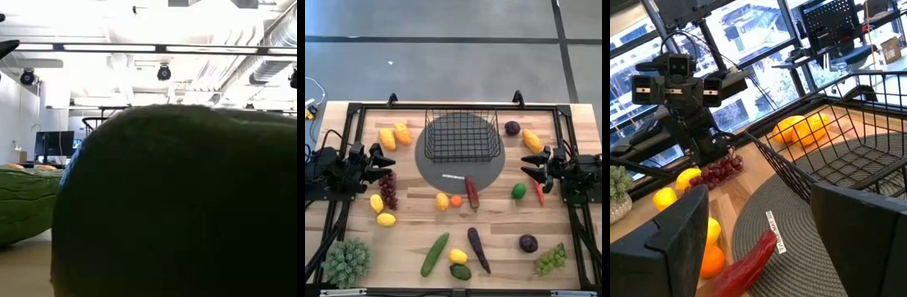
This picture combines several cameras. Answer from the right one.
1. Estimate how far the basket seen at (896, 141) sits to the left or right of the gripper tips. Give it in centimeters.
Right by 26.0 centimeters
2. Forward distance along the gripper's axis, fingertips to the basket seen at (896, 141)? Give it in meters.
0.331 meters
